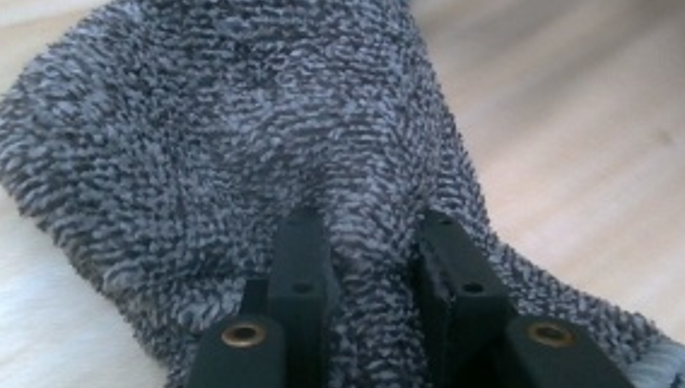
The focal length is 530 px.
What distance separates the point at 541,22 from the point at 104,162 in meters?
0.145

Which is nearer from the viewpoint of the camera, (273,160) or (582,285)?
(273,160)

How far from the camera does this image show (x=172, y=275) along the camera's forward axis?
0.084 m

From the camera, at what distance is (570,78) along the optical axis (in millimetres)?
168

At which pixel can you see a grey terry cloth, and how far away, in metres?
[261,136], 0.092 metres

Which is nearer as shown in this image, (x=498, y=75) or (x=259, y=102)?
(x=259, y=102)

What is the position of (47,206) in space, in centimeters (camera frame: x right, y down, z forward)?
(-4.6, 0.2, 7.8)

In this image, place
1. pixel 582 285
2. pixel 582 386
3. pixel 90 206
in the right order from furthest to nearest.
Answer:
1. pixel 582 285
2. pixel 90 206
3. pixel 582 386

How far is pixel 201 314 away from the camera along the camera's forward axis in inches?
3.31

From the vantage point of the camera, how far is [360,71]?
0.322 feet

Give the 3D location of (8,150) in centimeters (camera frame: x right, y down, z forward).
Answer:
(-5.2, -0.7, 7.9)

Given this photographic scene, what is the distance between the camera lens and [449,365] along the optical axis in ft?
0.236

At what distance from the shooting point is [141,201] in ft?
0.271

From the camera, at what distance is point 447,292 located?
0.074 m

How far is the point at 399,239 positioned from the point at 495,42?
0.101 meters

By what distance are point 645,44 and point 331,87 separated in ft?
0.453

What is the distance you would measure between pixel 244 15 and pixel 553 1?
0.123 metres

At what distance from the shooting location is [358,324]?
81 millimetres
